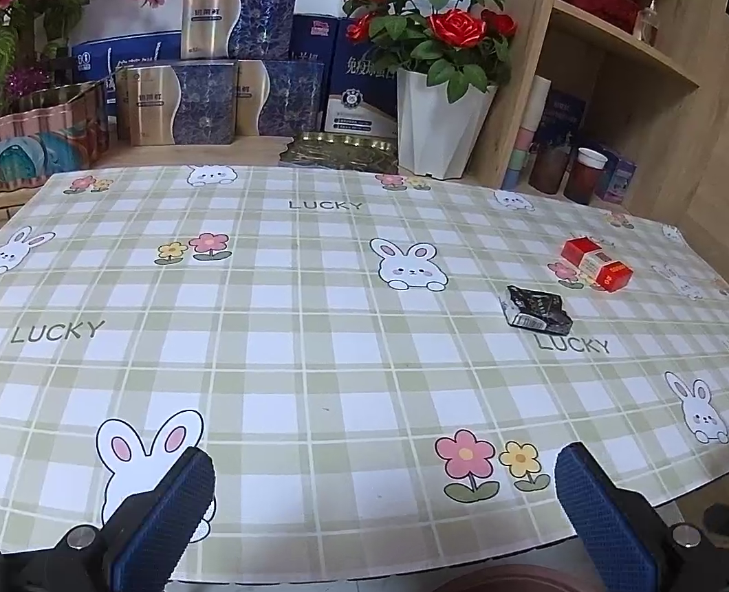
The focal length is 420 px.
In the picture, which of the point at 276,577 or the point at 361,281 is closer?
the point at 276,577

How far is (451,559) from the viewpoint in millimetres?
198

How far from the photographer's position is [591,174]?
2.509 ft

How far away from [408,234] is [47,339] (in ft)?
1.293

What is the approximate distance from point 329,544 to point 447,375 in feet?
0.527

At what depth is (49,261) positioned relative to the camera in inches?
13.95

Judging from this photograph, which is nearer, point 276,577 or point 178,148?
point 276,577

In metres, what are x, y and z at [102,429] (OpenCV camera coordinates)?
(-0.172, 0.083, 0.227)

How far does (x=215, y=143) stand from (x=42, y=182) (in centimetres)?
34.5

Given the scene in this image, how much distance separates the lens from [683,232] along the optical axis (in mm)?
802

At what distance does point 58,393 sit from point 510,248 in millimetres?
501

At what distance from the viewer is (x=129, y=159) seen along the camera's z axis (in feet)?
2.198

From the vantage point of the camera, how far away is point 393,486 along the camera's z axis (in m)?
0.234

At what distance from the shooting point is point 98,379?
257mm

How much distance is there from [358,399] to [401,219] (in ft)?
0.954

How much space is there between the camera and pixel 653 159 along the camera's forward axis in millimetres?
769

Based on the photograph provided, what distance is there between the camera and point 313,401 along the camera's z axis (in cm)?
27.8

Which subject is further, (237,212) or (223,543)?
(237,212)

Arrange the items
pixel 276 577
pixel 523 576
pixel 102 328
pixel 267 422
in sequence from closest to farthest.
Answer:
pixel 276 577 → pixel 267 422 → pixel 102 328 → pixel 523 576

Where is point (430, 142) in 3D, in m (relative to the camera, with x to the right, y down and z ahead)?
(0.111, -0.265, 0.689)

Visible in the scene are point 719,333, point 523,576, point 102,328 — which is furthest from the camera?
point 719,333

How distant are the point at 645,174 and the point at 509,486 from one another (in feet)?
2.916

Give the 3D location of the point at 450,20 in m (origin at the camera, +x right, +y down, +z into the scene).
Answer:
(0.116, -0.394, 0.501)
